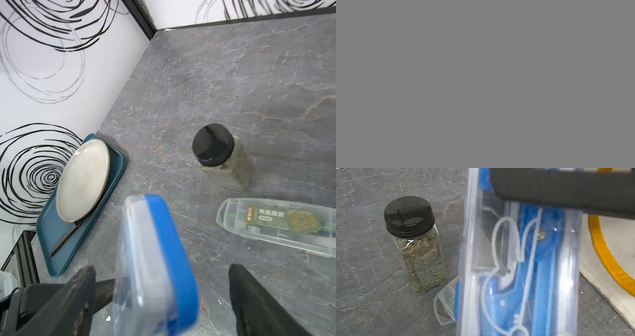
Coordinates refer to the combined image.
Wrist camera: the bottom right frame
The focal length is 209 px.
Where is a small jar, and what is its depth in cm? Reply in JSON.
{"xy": [416, 247], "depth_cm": 20.1}
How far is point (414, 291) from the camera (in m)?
0.251
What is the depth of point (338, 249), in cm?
28.1
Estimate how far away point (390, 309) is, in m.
0.240
